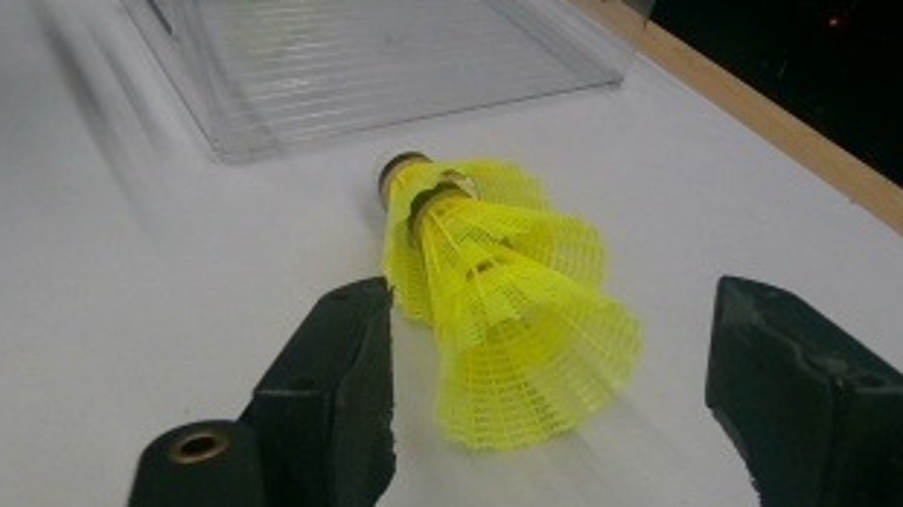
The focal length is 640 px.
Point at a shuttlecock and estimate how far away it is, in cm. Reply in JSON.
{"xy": [490, 260], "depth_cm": 19.6}
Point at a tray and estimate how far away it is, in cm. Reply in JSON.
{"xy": [324, 33], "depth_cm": 25.5}
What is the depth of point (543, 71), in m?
0.348
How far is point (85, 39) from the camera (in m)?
0.311
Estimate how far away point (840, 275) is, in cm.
31.0
